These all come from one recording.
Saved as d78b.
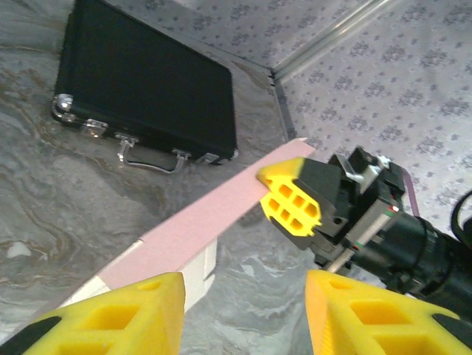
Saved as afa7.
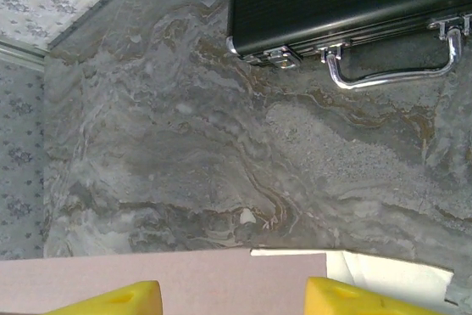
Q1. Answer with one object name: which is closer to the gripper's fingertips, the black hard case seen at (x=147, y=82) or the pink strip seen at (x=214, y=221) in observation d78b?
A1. the pink strip

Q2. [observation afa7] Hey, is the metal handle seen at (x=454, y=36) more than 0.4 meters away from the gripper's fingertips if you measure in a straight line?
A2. nope

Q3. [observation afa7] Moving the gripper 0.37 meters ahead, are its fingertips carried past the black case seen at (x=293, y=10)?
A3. yep

